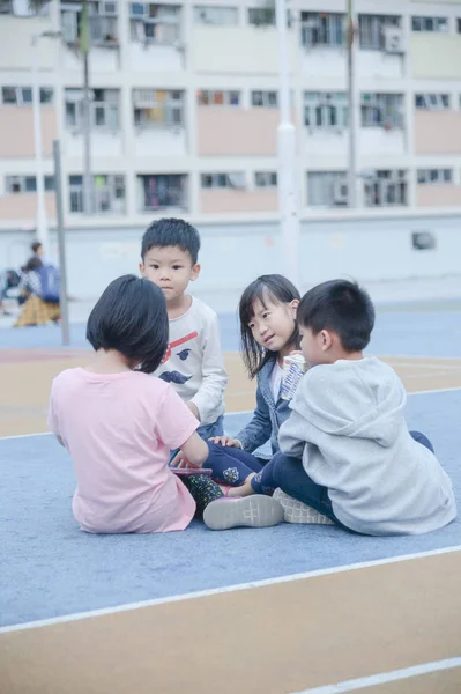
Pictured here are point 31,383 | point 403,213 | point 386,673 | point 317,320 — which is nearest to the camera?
point 386,673

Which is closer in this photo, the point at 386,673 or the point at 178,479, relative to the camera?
the point at 386,673

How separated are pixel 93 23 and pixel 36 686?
43.8m

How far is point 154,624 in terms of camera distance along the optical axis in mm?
4133

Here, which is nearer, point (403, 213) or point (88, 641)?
point (88, 641)

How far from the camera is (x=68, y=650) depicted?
389 centimetres

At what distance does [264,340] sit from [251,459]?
553mm

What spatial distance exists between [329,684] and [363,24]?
48.4m

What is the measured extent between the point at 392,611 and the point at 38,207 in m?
37.7

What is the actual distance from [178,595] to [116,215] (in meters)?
42.5

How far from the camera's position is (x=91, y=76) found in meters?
45.3

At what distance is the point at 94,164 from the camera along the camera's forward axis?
45656 millimetres

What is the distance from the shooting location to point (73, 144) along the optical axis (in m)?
45.3

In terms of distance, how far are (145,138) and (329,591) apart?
42.8 metres

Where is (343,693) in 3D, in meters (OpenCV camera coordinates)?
(0.27, 0.83, 3.47)

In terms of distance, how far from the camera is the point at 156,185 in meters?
46.8

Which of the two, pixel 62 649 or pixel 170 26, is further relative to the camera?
pixel 170 26

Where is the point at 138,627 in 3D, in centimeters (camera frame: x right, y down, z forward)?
(-26, 80, 410)

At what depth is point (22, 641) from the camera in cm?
400

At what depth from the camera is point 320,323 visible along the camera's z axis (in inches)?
211

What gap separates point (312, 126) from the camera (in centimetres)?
4888

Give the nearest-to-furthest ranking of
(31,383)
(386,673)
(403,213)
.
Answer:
(386,673), (31,383), (403,213)

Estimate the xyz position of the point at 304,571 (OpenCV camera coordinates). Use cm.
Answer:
(24, 74, 476)
